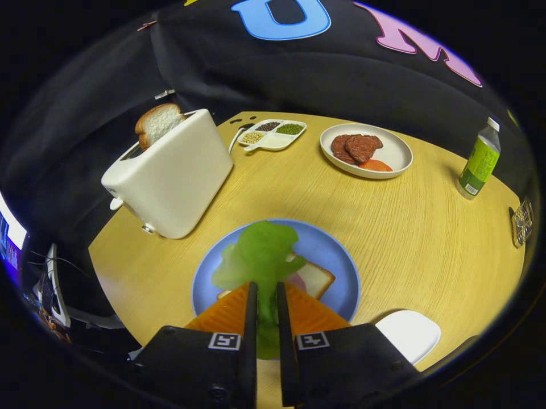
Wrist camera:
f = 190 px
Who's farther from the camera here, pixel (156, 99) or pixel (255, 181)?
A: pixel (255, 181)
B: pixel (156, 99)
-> B
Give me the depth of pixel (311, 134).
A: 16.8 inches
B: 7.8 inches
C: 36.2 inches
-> A
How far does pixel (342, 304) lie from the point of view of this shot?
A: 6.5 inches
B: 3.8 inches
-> A
